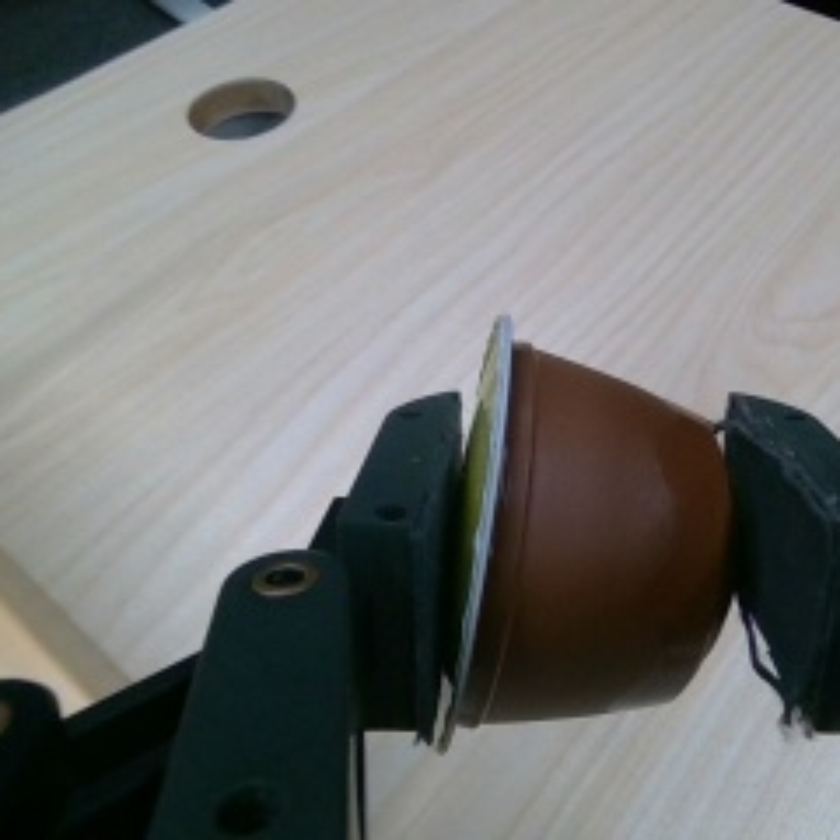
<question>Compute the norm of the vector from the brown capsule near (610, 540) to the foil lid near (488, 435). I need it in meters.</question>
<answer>Roughly 0.018 meters in a straight line.</answer>
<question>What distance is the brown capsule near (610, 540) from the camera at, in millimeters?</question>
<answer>About 87 millimeters.</answer>
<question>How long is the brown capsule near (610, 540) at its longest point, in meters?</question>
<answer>Estimated 0.042 meters.</answer>
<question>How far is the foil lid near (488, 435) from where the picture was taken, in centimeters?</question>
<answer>About 8.7 centimeters from the camera.</answer>
